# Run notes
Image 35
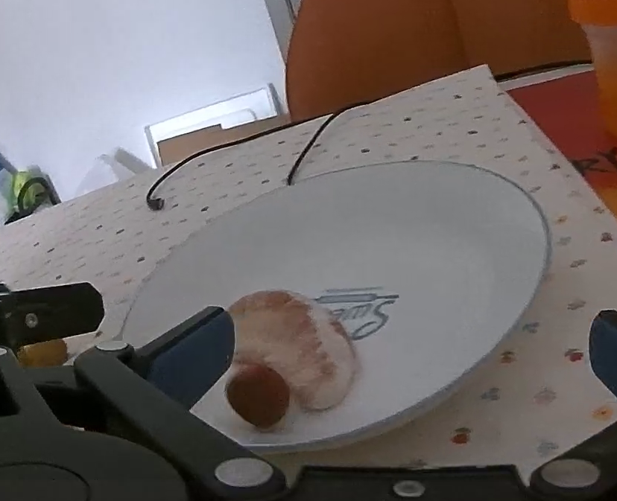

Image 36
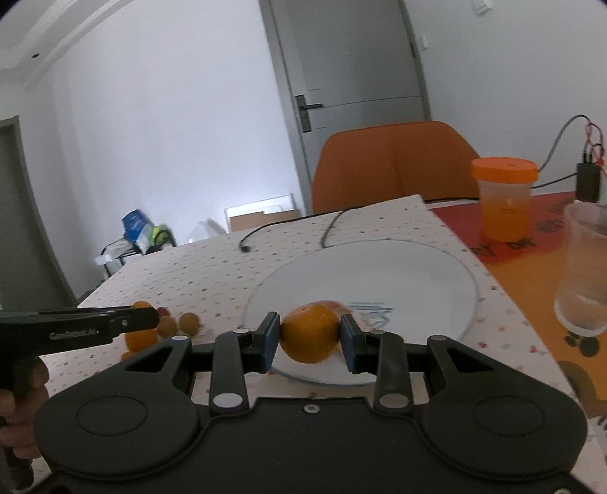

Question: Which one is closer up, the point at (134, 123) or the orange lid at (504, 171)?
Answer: The orange lid at (504, 171).

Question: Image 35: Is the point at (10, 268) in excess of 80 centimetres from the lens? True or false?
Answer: False.

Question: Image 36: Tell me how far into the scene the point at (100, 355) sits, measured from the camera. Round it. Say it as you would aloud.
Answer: Twenty-eight centimetres.

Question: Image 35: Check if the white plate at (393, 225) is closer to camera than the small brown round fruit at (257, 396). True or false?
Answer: False.

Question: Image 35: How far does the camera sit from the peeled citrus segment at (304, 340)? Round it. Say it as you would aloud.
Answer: Twenty-four centimetres.

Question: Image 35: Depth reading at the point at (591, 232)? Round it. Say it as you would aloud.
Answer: Twenty-five centimetres.

